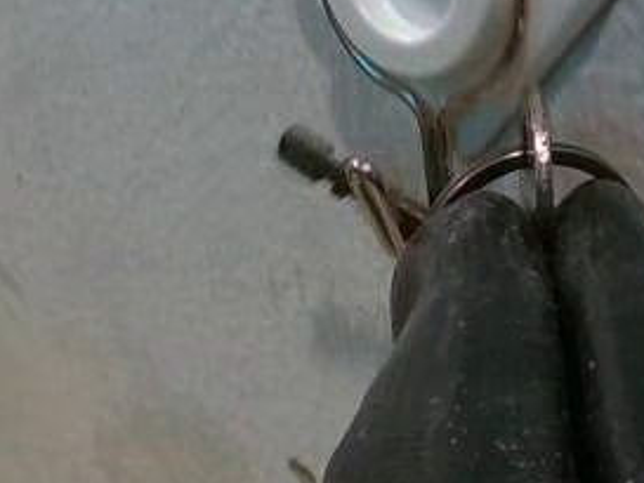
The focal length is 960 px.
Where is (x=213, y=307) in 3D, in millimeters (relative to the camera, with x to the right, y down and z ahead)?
(-22, 13, 204)

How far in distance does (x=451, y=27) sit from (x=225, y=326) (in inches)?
4.11

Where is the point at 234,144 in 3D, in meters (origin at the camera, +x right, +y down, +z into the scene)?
(-0.015, -0.018, 0.176)

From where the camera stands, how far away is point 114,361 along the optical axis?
0.830 ft

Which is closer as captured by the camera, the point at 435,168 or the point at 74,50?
the point at 435,168

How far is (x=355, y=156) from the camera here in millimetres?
149

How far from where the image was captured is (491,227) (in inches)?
3.84

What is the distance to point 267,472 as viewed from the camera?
21.3cm

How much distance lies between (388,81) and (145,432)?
0.152 metres

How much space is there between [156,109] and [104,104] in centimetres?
2.1

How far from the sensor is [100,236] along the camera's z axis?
0.233 metres

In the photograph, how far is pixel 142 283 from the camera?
8.88 inches

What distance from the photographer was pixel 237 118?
17.2 cm

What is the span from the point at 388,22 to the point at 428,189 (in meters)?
0.025

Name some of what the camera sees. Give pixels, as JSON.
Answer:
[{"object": "ring", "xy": [520, 161]}]

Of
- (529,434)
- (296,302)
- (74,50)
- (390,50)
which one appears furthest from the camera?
(74,50)

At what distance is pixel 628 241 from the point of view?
93 millimetres

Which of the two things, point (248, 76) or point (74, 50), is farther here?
point (74, 50)
